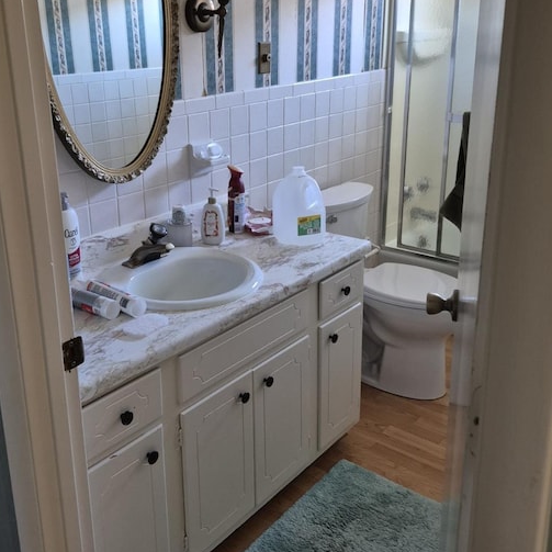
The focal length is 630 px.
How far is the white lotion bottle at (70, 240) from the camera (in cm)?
170.6
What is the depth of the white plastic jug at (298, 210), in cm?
209.2
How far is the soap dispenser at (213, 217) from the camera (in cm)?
200.6
